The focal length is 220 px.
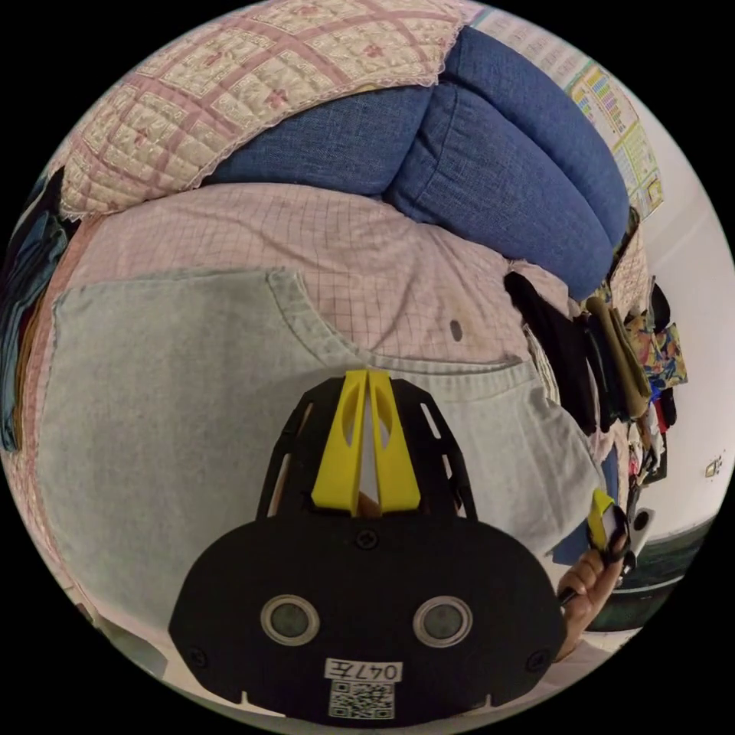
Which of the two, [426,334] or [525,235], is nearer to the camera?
[426,334]

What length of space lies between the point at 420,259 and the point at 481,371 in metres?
0.298

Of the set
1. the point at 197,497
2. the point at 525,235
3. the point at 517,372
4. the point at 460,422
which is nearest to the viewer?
the point at 197,497

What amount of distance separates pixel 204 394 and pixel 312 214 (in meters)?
0.413

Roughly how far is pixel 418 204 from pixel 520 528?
857 millimetres

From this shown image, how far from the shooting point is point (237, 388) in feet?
0.800

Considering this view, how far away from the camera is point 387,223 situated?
474mm

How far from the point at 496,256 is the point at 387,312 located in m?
0.601

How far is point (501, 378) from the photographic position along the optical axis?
0.403 m

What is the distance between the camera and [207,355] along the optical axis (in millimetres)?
238

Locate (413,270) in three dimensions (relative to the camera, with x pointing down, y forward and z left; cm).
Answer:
(-23.0, 43.9, -9.3)

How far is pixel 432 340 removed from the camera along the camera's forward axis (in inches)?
14.55

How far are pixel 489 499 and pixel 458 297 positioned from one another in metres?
0.433

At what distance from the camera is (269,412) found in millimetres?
248

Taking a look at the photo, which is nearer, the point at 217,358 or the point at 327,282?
the point at 217,358

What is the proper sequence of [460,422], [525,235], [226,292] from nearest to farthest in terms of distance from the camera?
[226,292], [460,422], [525,235]

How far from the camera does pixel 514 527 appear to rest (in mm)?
313

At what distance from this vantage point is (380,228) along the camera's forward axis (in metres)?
0.451

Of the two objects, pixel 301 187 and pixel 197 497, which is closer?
pixel 197 497

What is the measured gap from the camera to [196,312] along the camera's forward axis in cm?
24.1

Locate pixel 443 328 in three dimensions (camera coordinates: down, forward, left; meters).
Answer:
(-0.092, 0.403, -0.141)

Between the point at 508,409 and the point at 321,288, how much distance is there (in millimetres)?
428

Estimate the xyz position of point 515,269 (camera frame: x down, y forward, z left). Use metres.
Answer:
(-0.396, 0.644, -0.540)
